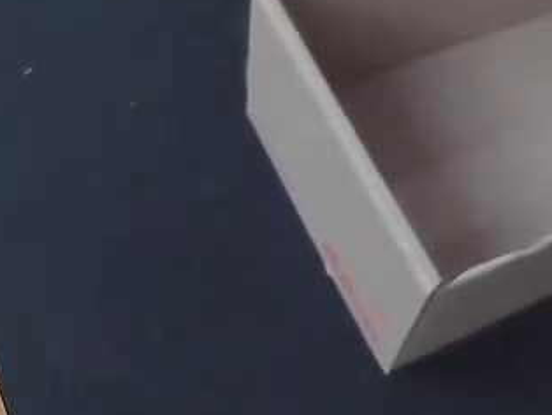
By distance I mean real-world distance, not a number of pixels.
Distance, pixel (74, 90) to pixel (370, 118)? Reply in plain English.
Close to 12.8 centimeters.

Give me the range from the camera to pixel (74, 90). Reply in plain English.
It's roughly 41.0 centimeters from the lens.

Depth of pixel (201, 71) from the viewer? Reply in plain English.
About 41.8 centimeters.

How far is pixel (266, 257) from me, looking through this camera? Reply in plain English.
About 38.1 centimeters from the camera.

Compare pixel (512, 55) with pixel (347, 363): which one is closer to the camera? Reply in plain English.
Going with pixel (347, 363).

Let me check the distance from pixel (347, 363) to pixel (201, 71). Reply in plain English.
Around 14.3 centimeters, point to point.

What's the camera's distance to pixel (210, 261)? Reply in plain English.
Pixel (210, 261) sits about 38.0 centimeters away.

